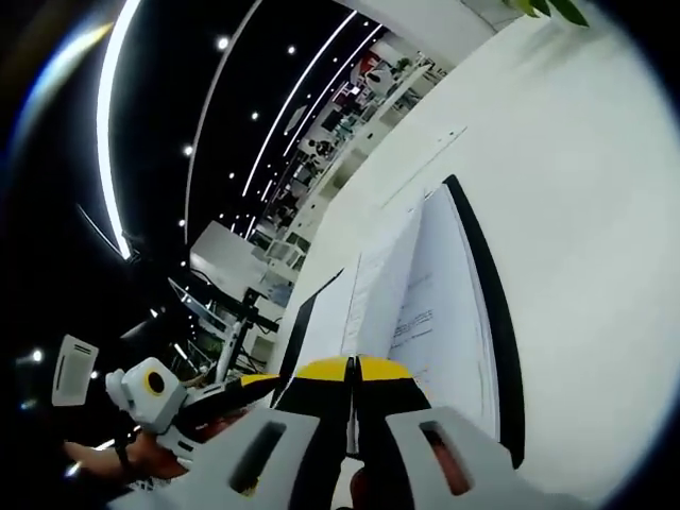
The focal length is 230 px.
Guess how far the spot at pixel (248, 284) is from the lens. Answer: 417.9 centimetres, roughly.
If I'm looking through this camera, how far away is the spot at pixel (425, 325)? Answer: 17.6 centimetres or so.
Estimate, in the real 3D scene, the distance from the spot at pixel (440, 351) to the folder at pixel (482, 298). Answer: I get 5.1 centimetres.
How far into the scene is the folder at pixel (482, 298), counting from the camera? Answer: Maybe 14.3 centimetres.
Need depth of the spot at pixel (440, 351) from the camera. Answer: 14.8 centimetres or so.
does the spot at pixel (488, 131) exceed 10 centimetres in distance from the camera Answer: yes
